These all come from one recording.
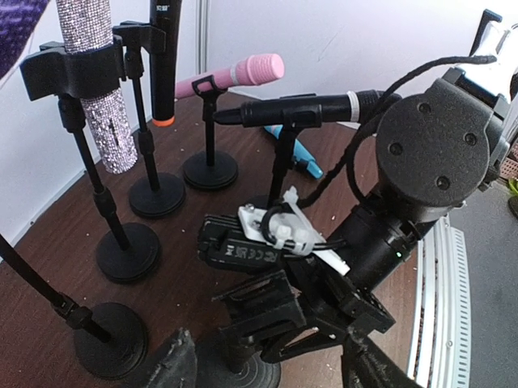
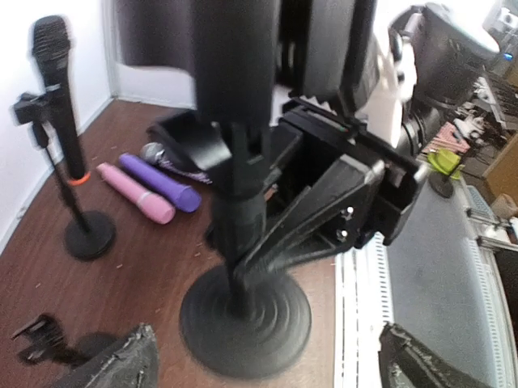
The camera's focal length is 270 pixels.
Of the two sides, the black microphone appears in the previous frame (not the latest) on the left.
